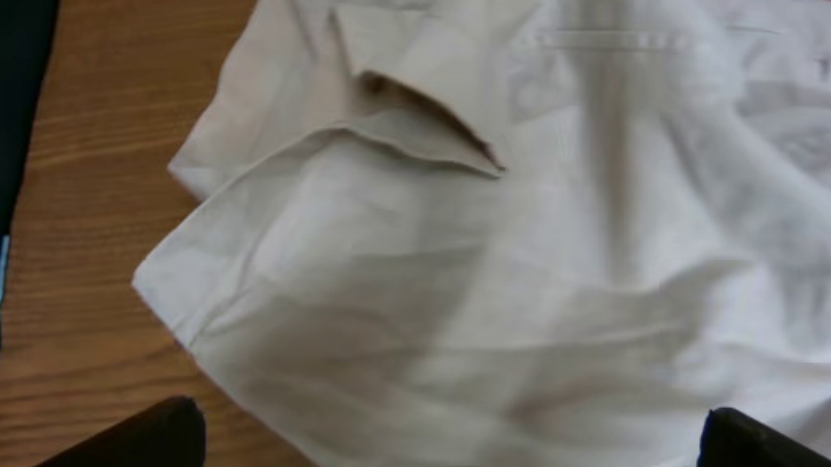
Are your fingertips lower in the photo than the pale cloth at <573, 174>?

Yes.

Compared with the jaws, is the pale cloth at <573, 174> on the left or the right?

Pretty sure it's right.

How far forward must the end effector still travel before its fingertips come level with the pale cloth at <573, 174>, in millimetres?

170 millimetres or so.

